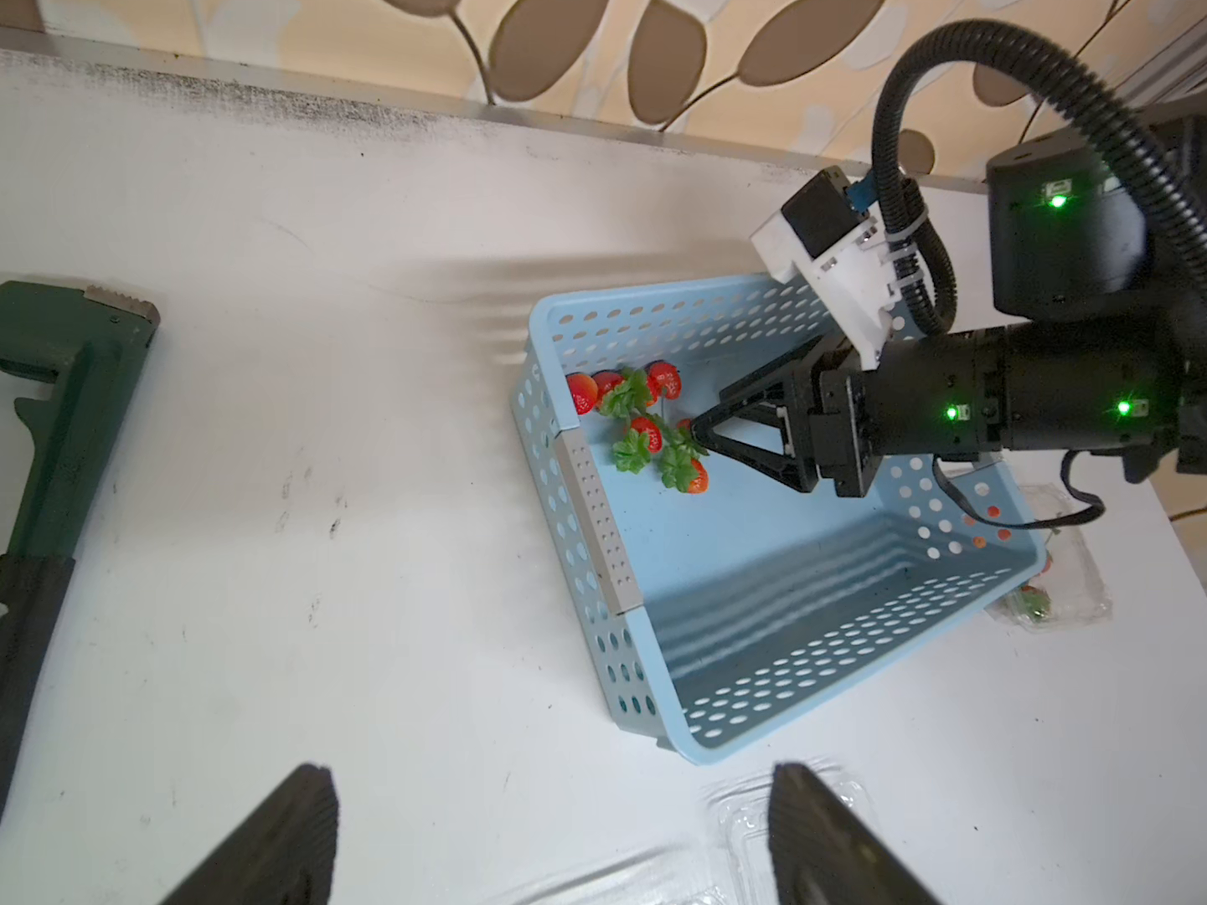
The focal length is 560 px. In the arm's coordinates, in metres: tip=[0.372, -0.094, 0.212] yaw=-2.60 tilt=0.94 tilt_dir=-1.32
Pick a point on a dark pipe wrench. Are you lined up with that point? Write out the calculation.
Dark pipe wrench: at (38, 460)
Where the gripper would land if it went straight down: (401, 758)
Gap right in the image ≈ -0.165 m
Gap up in the image ≈ 0.110 m
Image right, in the arm's axes = (cos(yaw), sin(yaw)) = (cos(-2.60), sin(-2.60)) = (-0.857, -0.516)
Image up, in the arm's axes = (-sin(yaw), cos(yaw)) = (0.516, -0.857)
Move = gap right × image right + gap up × image up = -0.165 × (-0.857, -0.516) + 0.110 × (0.516, -0.857) = (0.198, -0.009) m
New position = tip + move = (0.372, -0.094) + (0.198, -0.009) = (0.570, -0.103) m
Length of the move = √(0.198² + (-0.009)²) = 0.198 m
Lined up (within 0.02 m)? 0.198 ≥ 0.02, so no
